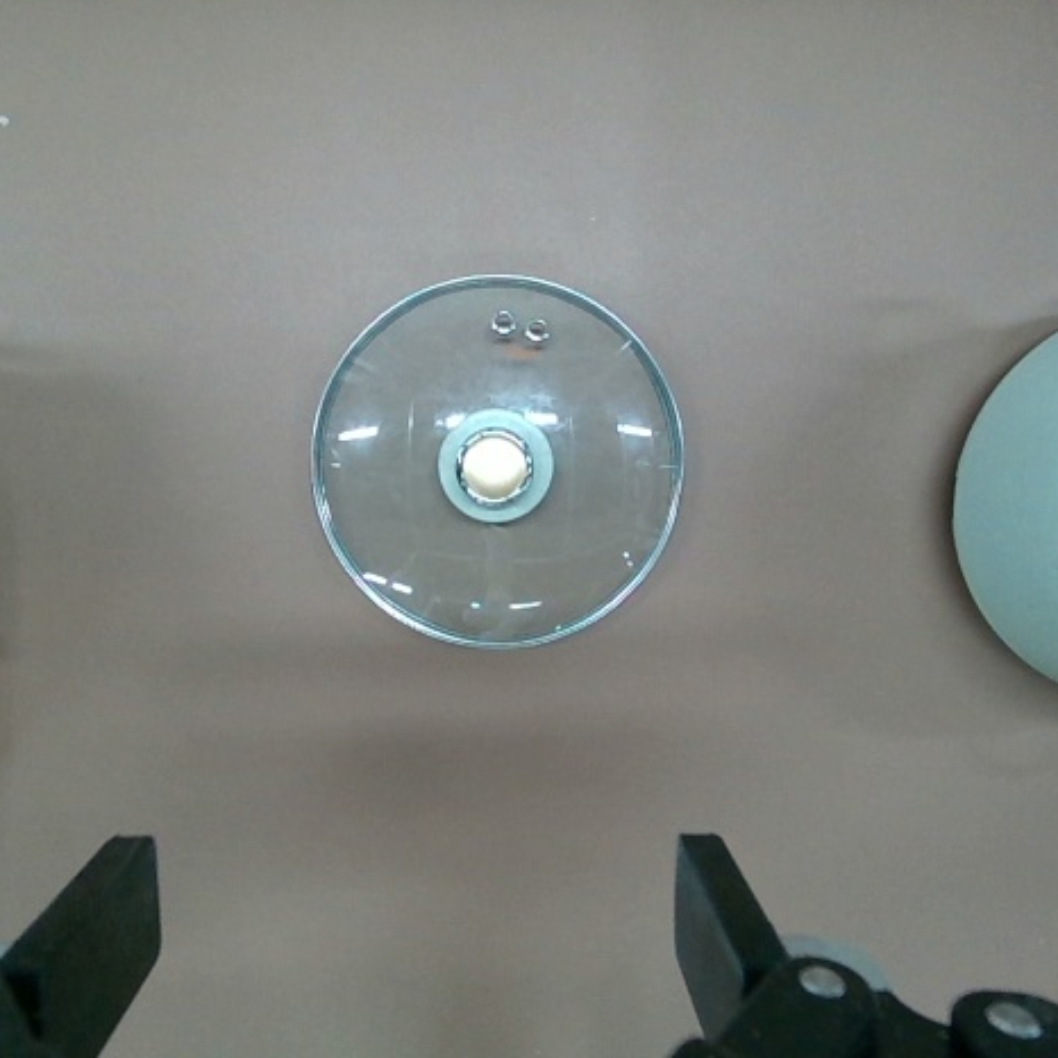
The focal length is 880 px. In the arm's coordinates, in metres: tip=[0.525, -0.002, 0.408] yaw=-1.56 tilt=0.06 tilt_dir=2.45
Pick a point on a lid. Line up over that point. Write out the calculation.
Lid: at (498, 464)
Going straight down, the gripper lands at: (484, 533)
Offset right in the picture ≈ 0.011 m
Offset up in the picture ≈ 0.048 m
Picture right, in the arm's axes = (cos(yaw), sin(yaw)) = (cos(-1.56), sin(-1.56)) = (0.011, -1.000)
Picture up, in the arm's axes = (-sin(yaw), cos(yaw)) = (1.000, 0.011)
Move = offset right × picture right + offset up × picture up = 0.011 × (0.011, -1.000) + 0.048 × (1.000, 0.011) = (0.048, -0.010) m
Goal = tip + move = (0.525, -0.002) + (0.048, -0.010) = (0.573, -0.012) m
Length of the move = √(0.048² + (-0.010)²) = 0.049 m
Lined up before the move (within 0.02 m)? 0.049 ≥ 0.02, so no
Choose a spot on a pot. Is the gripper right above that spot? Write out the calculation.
Pot: at (1036, 539)
Going straight down, the gripper lands at: (484, 533)
Offset right in the picture ≈ 0.299 m
Offset up in the picture ≈ 0.007 m
Picture right, in the arm's axes = (cos(yaw), sin(yaw)) = (cos(-1.56), sin(-1.56)) = (0.011, -1.000)
Picture up, in the arm's axes = (-sin(yaw), cos(yaw)) = (1.000, 0.011)
Move = offset right × picture right + offset up × picture up = 0.299 × (0.011, -1.000) + 0.007 × (1.000, 0.011) = (0.010, -0.299) m
Goal = tip + move = (0.525, -0.002) + (0.010, -0.299) = (0.535, -0.301) m
Length of the move = √(0.010² + (-0.299)²) = 0.299 m
Lined up (within 0.02 m)? 0.299 ≥ 0.02, so no
